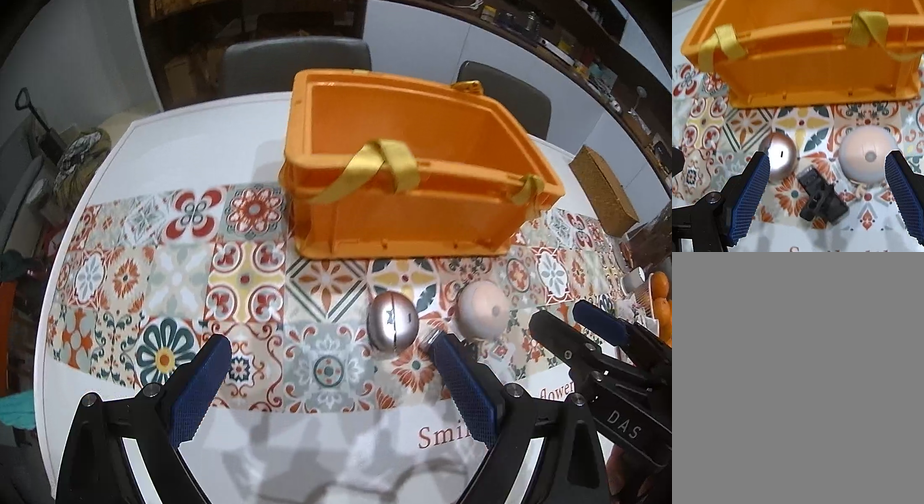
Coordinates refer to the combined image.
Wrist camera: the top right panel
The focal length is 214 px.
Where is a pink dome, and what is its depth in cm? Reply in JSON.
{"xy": [867, 155], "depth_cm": 22.9}
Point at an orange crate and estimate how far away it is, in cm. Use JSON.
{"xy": [814, 28], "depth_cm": 18.1}
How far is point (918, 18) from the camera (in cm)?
16.9
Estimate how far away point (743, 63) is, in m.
0.227
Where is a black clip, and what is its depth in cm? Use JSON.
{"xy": [820, 196], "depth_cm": 20.7}
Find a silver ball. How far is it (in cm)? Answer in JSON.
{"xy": [781, 157], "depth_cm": 25.0}
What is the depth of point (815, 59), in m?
0.224
